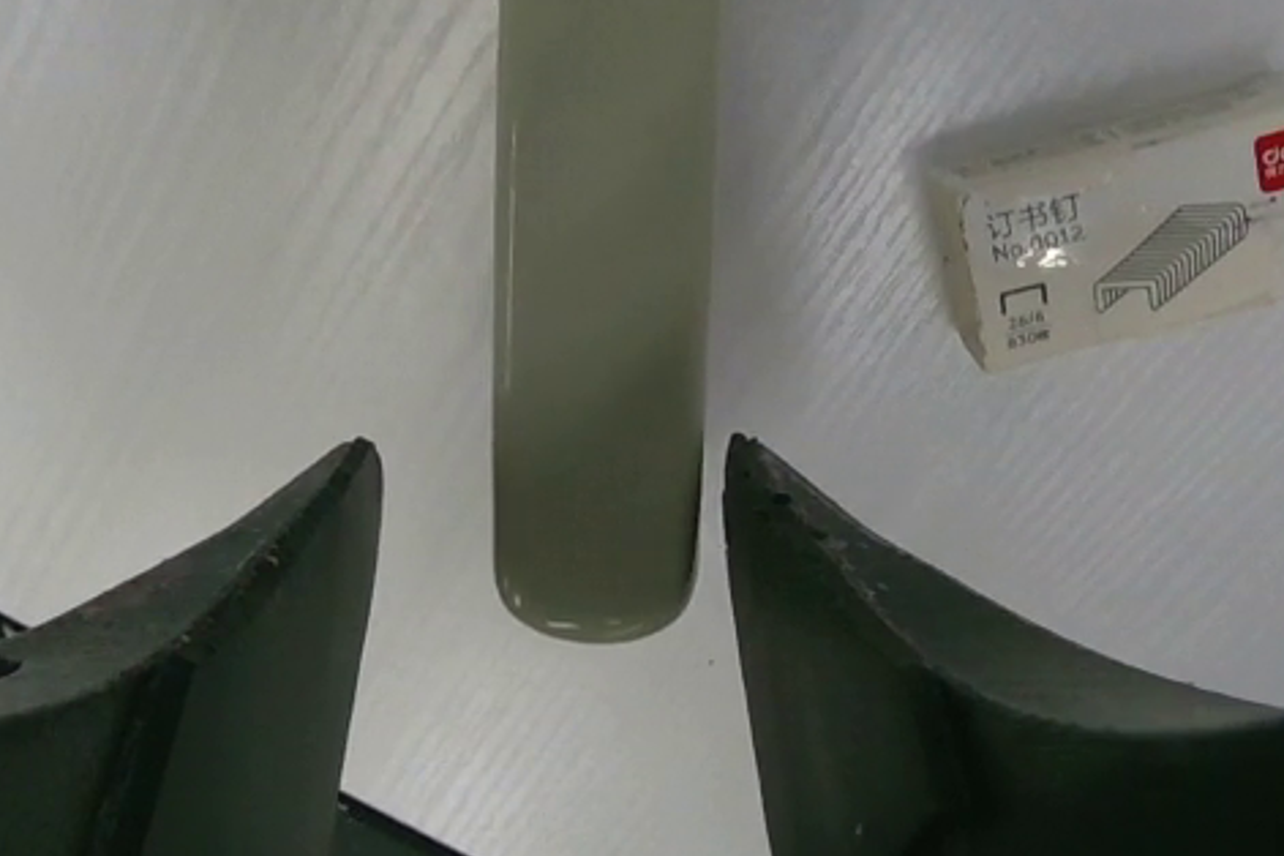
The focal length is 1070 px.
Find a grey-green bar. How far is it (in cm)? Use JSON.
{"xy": [606, 233], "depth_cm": 13.4}
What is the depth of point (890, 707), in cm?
7.4
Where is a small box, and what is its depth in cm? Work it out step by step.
Pixel: (1140, 216)
Opposite edges: (1115, 88), (1175, 332)
Size in the image = √((1175 - 1115)² + (332 - 88)²) = 251 px
True size ≈ 3.9 cm
Distance = focal length · true size / size in the image = 1070 · 3.9 / 251 = 16.6 cm
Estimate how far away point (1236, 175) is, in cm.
15.1
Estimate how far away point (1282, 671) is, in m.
0.20
